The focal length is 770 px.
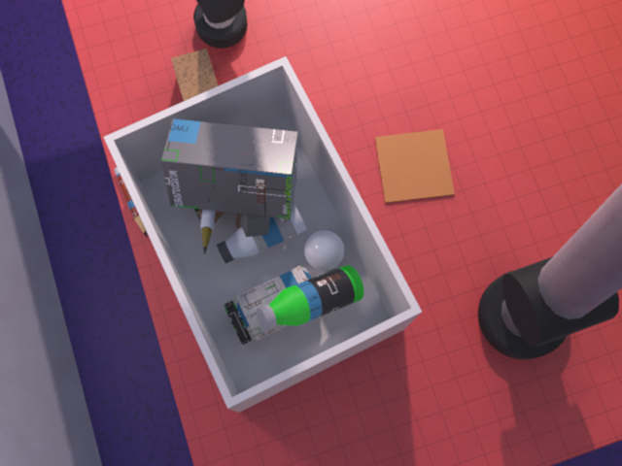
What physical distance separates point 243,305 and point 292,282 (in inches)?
2.84

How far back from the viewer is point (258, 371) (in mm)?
1088

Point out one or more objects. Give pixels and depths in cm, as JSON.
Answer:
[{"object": "bottle", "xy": [312, 298], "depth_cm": 99.4}, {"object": "box", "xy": [230, 168], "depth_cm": 95.4}, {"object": "ball", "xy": [324, 249], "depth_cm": 107.5}]

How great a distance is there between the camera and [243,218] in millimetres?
1044

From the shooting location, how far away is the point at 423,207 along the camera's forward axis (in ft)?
3.787

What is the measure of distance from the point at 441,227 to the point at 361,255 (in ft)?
0.438

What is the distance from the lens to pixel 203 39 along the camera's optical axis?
3.944 ft

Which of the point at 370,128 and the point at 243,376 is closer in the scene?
the point at 243,376

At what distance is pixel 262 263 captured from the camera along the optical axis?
112.7 centimetres

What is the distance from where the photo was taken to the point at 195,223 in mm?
1140

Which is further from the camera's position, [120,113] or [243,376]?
[120,113]

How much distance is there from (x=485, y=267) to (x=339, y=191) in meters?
0.257

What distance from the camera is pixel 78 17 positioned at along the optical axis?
1.225 metres

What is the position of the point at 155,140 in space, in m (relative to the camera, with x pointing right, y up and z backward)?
(-0.212, 0.126, -1.052)

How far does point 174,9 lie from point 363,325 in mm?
583

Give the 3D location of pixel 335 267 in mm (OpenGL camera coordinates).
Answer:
(36, -50, -1127)

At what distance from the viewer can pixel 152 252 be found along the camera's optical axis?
1132 mm

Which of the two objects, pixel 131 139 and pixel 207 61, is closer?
pixel 131 139
